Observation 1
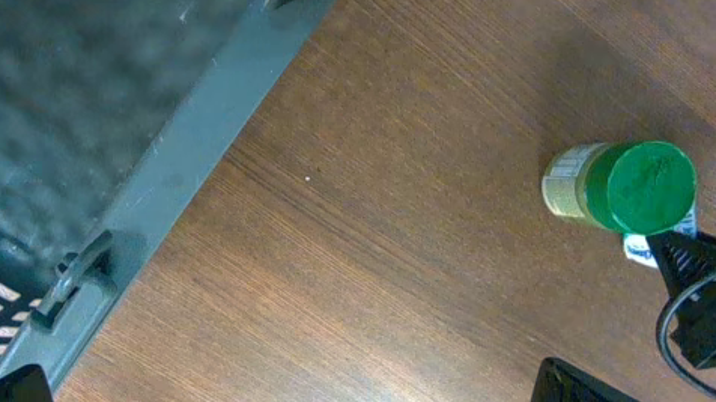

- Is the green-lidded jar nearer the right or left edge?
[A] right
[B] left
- A
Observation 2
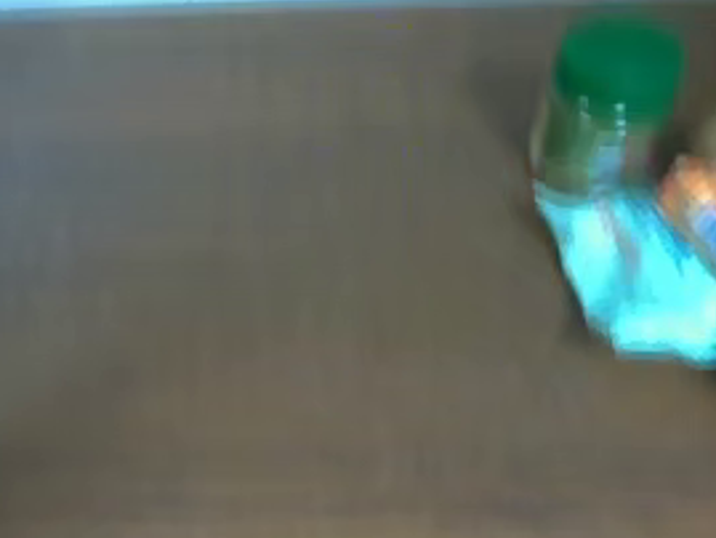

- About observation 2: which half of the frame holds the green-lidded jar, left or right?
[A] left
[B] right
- B
